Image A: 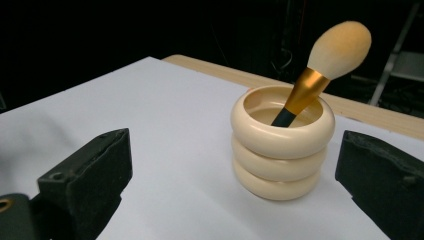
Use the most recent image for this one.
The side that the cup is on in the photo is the right.
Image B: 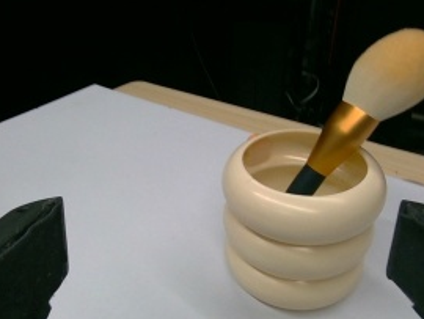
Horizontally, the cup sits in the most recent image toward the right.
